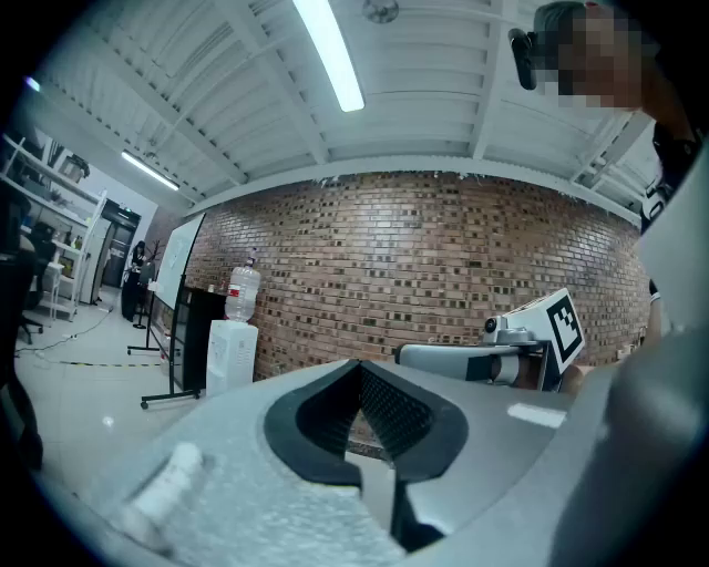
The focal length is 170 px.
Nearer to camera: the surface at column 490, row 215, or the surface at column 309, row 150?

the surface at column 490, row 215

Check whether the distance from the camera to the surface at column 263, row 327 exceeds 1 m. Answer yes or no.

yes

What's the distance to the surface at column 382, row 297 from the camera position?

1.19 m

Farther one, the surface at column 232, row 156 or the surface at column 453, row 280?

the surface at column 232, row 156

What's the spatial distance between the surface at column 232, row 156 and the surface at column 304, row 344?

2.68 m

